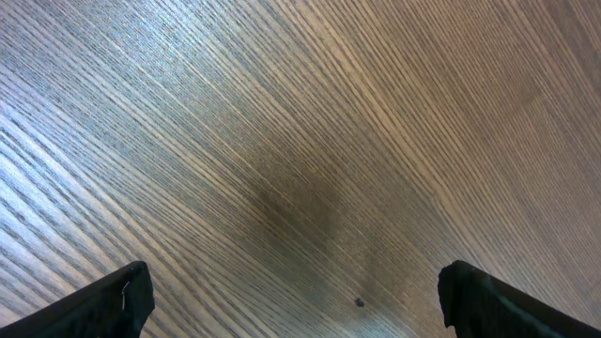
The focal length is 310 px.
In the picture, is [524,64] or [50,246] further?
[524,64]

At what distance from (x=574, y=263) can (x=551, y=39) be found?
0.162 metres

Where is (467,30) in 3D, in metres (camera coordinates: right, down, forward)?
(0.095, -0.079, 0.172)

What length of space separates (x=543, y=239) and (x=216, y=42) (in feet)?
0.816

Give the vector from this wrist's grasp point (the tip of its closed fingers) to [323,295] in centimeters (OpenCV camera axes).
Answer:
(1.4, 4.0, 8.4)

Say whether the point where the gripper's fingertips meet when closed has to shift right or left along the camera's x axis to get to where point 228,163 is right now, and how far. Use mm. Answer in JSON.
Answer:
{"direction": "left", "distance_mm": 36}

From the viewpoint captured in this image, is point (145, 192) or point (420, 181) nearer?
point (145, 192)

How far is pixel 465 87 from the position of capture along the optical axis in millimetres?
178

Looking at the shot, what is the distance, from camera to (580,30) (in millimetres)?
190

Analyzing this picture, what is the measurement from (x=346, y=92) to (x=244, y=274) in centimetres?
11.2

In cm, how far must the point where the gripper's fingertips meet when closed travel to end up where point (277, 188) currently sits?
7.2

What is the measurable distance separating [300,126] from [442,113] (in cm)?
8.6

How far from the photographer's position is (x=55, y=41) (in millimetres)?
129

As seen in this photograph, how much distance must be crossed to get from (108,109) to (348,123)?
0.117m

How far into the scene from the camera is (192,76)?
14.3 cm

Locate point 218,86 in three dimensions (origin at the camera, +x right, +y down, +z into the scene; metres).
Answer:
(-0.040, -0.040, 0.147)

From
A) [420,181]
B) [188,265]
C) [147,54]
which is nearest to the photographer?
[147,54]

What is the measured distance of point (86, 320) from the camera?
0.068 meters

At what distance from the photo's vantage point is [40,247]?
5.53 inches

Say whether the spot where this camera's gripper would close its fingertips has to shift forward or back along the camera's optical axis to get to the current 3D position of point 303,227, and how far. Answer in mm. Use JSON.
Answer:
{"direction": "forward", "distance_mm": 74}

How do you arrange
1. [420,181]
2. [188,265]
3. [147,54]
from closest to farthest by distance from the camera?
[147,54]
[188,265]
[420,181]

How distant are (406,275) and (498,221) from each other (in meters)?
0.073

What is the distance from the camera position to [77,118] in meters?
0.135

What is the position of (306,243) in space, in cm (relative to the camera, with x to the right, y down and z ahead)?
(0.3, 4.1, 17.1)

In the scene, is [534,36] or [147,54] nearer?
[147,54]

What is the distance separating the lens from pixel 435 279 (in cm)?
19.6

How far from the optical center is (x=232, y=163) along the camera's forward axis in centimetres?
15.4
